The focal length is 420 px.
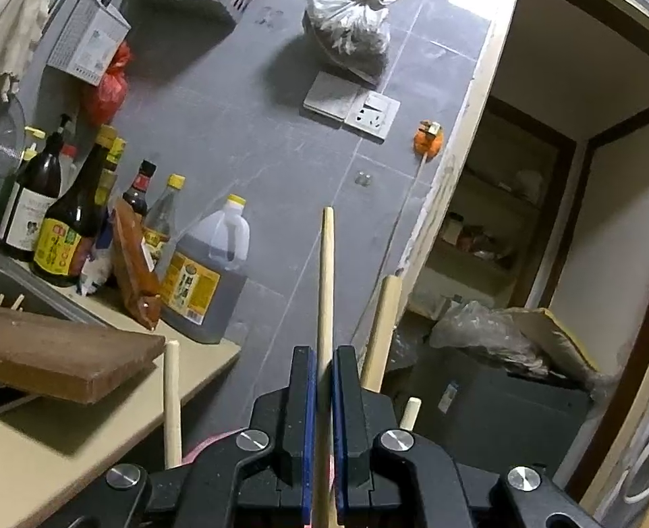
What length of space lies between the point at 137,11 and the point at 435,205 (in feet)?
2.52

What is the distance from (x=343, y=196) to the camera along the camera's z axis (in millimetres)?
754

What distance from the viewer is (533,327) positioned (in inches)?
47.39

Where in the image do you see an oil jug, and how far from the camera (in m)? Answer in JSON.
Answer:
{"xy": [208, 270], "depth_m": 0.659}

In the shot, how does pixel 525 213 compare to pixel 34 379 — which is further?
pixel 525 213

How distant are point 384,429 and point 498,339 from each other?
1276mm

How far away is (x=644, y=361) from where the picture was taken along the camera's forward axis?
79.7 centimetres

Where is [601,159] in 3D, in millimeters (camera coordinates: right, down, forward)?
(1369, -506, 1665)

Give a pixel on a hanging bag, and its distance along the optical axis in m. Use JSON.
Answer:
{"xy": [350, 26], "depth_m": 0.662}

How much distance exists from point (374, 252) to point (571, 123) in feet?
5.97

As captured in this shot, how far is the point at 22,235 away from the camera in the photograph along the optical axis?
0.56 metres

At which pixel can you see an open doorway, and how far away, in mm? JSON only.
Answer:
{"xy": [573, 217], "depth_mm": 1798}

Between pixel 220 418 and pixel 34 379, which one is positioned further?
pixel 220 418

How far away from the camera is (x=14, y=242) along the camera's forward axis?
55.1 cm

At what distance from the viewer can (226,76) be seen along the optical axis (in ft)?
2.49

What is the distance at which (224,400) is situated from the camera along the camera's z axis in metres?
0.76

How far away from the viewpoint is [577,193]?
1815 mm

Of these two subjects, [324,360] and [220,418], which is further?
[220,418]

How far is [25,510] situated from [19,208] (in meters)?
0.55

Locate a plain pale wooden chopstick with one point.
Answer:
(326,284)

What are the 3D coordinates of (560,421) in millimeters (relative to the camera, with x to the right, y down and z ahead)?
(762, 512, 1111)
